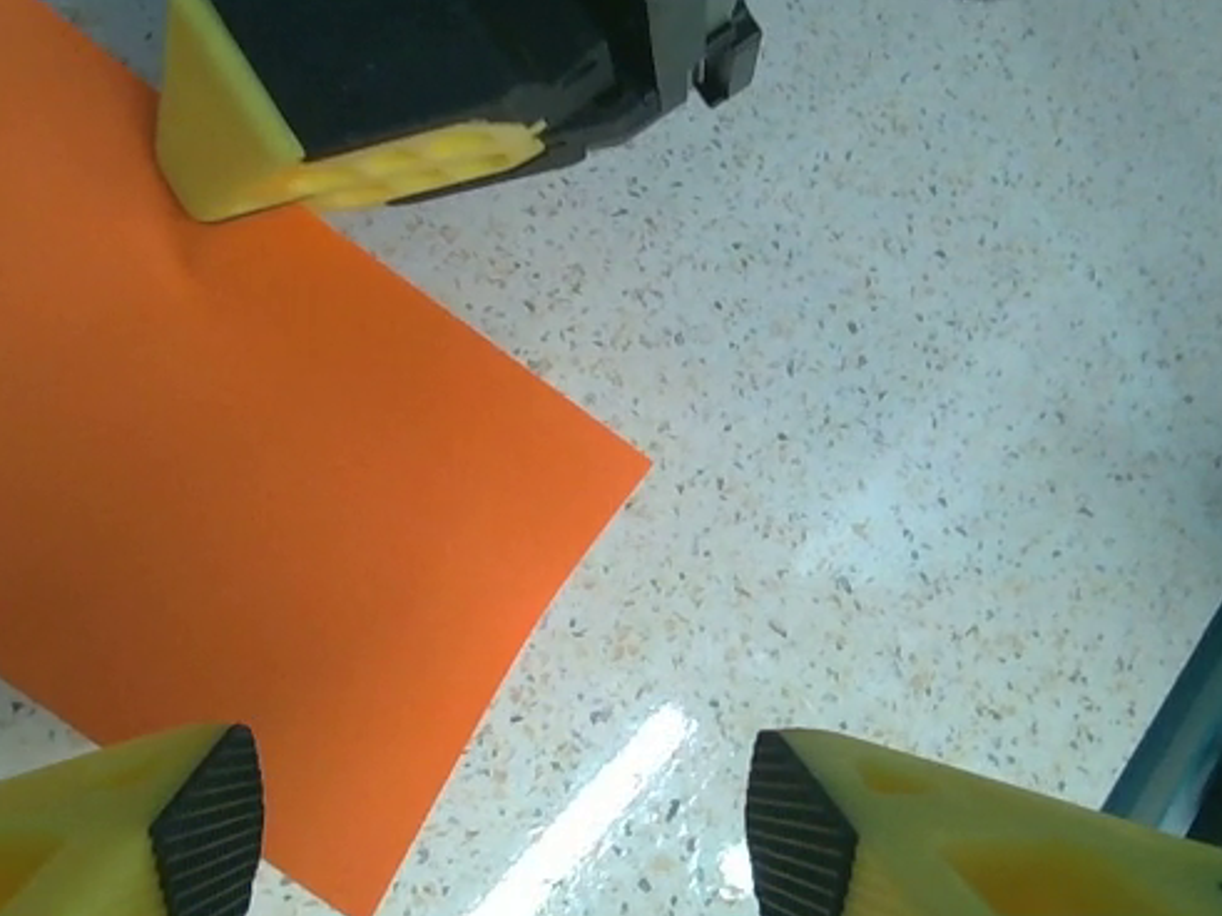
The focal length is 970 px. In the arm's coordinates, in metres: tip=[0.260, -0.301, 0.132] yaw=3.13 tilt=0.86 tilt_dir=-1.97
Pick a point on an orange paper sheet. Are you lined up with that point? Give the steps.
Orange paper sheet: pixel (187, 471)
Where the gripper would land if lowered straight down: (275, 745)
Offset right in the picture: about -0.025 m
Offset up in the picture: about 0.048 m
Picture right, in the arm's axes = (cos(yaw), sin(yaw)) = (cos(3.13), sin(3.13)) = (-1.000, 0.012)
Picture up, in the arm's axes = (-sin(yaw), cos(yaw)) = (-0.012, -1.000)
Move = offset right * picture right + offset up * picture up = -0.025 * (-1.000, 0.012) + 0.048 * (-0.012, -1.000) = (0.024, -0.048) m
Goal = tip + move = (0.260, -0.301) + (0.024, -0.048) = (0.284, -0.349) m
Length of the move = sqrt(0.024^2 + (-0.048)^2) = 0.054 m
Lined up (within 0.02 m)? 0.054 >= 0.02, so no
